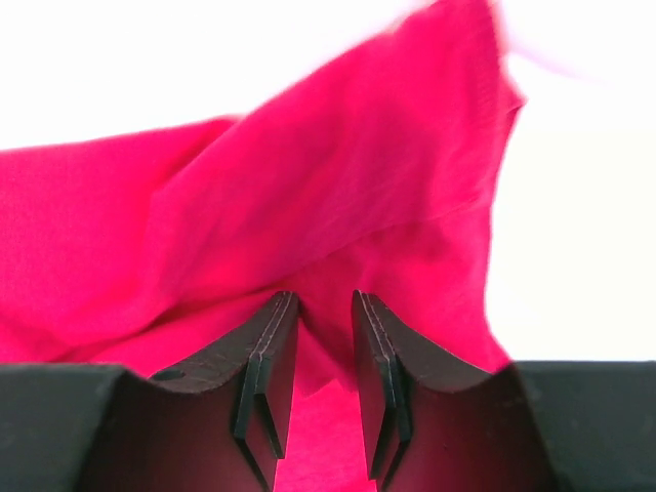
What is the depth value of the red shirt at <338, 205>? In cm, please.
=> 13.8 centimeters
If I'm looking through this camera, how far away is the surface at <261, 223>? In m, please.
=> 0.138 meters
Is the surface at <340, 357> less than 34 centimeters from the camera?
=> yes
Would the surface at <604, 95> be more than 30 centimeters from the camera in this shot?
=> no
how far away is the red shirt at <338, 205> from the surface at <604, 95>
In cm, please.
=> 13.2 centimeters
